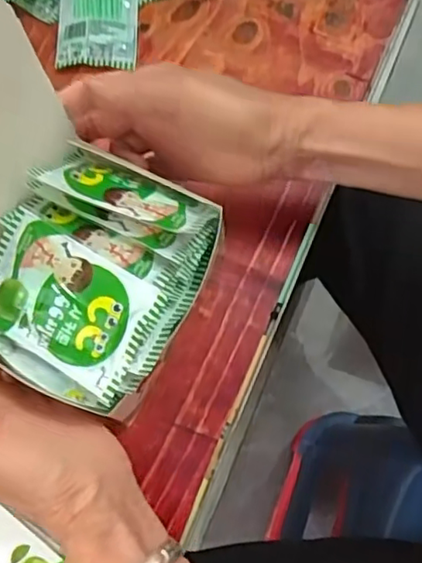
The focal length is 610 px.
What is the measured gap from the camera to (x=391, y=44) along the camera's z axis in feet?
1.580

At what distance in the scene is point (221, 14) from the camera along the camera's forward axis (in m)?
0.516

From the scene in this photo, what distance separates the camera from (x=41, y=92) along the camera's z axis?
13.56 inches

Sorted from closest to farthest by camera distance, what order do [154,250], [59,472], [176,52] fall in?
[59,472]
[154,250]
[176,52]

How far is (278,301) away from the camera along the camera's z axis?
0.428 metres

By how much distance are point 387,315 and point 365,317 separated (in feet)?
0.075

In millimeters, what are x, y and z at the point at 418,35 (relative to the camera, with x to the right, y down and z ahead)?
(410, -487, 1206)

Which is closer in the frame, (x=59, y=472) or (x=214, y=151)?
(x=59, y=472)

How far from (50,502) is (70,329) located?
89mm

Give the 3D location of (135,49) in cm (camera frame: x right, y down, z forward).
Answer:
(-6.3, -19.4, 50.7)

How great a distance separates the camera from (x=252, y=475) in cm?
96.4

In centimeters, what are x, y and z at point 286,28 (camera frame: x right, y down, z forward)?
(6.2, -20.8, 50.1)

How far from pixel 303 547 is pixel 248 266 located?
0.702ft

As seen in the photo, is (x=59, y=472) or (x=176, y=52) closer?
(x=59, y=472)

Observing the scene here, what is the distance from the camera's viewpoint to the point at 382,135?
0.362 metres

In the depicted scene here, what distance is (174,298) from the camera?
1.151 ft

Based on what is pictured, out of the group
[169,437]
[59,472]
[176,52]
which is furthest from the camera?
[176,52]

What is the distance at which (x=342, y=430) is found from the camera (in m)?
0.753

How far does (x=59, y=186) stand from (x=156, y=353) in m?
0.109

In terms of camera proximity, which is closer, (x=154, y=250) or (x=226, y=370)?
(x=154, y=250)

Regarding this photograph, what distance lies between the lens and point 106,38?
50.1cm

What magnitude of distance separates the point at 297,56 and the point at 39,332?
305 mm

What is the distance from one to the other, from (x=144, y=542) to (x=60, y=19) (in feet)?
1.373
